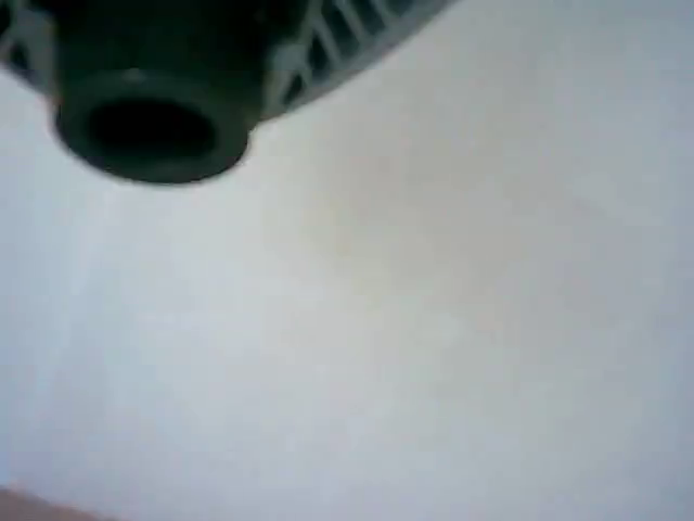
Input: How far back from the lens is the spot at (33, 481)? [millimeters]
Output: 221 millimeters.
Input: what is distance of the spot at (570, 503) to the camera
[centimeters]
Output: 24.1 centimeters.
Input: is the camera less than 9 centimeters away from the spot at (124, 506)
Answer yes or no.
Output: No.
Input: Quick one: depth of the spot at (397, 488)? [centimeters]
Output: 23.7 centimeters.
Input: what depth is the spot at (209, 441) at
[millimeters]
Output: 240 millimeters.
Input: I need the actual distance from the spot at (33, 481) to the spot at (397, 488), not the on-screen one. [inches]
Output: 6.6 inches.
